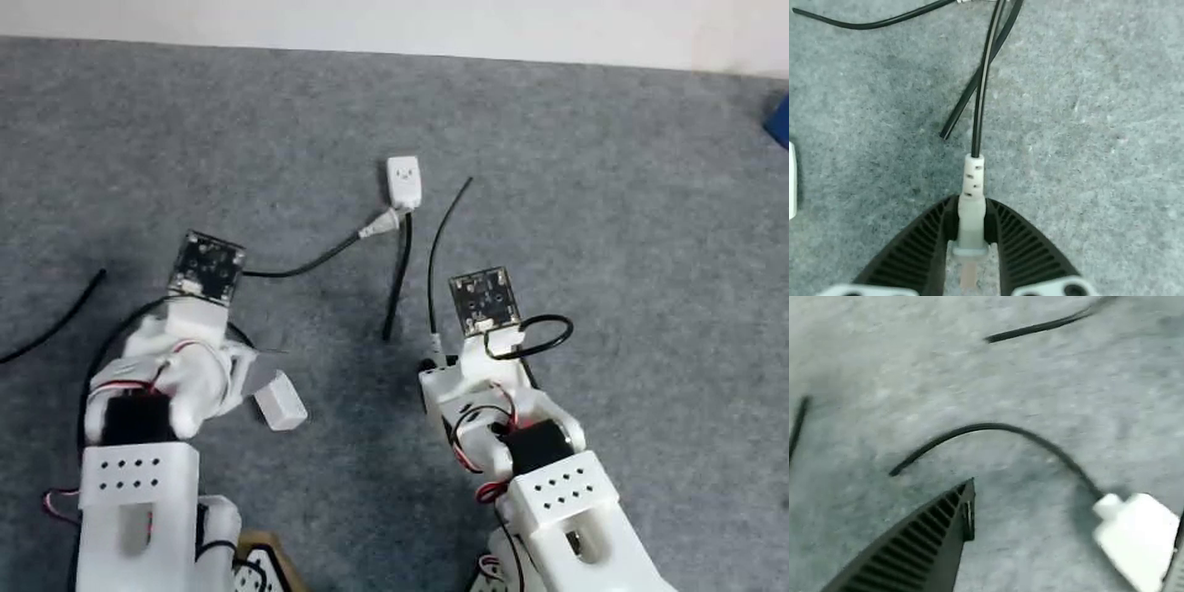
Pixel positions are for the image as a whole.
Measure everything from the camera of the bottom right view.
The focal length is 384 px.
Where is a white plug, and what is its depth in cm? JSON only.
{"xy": [1137, 541], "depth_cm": 16.0}
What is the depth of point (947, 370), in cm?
20.7
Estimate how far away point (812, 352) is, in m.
0.231
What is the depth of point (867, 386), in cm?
21.7
